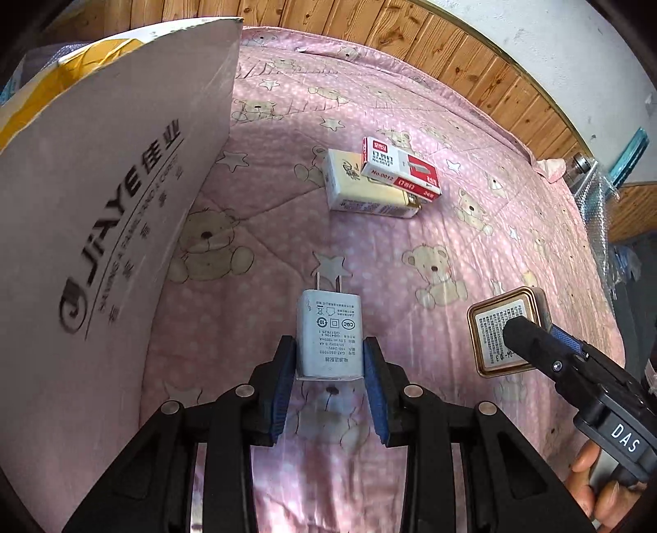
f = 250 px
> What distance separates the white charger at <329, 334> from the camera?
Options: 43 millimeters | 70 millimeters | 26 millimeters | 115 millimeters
115 millimeters
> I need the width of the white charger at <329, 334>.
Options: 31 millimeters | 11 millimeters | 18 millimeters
31 millimeters
